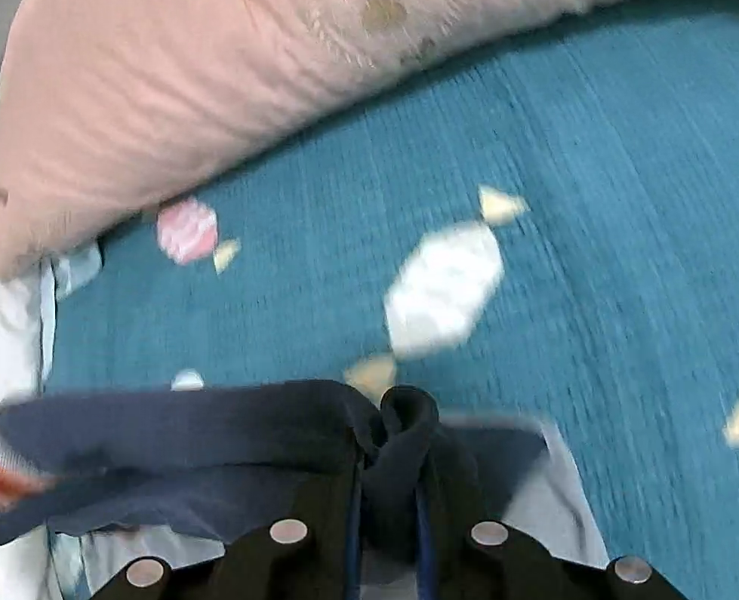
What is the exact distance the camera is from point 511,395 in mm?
274

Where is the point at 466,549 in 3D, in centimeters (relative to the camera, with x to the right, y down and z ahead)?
(1.8, 4.5, 7.5)

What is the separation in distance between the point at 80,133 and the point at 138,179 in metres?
0.073

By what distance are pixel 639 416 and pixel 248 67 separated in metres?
0.355

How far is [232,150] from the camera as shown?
375 mm

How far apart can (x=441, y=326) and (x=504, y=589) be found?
24.3 cm

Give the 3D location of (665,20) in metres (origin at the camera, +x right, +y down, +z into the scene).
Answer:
(0.263, -0.255, 0.303)

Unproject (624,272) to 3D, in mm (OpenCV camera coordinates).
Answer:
(164, -19, 272)

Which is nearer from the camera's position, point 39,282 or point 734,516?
point 734,516

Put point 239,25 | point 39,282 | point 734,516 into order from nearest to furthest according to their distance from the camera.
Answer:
point 734,516
point 239,25
point 39,282

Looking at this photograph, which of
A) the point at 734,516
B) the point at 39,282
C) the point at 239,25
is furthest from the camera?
the point at 39,282

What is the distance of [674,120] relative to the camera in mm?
279

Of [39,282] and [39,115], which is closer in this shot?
[39,115]

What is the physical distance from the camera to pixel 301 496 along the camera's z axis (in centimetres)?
9.3

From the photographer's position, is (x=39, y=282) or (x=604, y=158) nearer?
(x=604, y=158)

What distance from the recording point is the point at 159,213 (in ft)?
1.533

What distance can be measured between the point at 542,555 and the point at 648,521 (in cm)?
22.4

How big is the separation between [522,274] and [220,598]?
0.903 feet

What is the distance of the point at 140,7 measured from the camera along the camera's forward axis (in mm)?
289

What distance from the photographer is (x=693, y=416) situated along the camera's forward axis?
0.230 meters

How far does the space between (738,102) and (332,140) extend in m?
0.345

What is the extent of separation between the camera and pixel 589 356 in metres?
0.267

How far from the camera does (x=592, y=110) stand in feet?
1.015
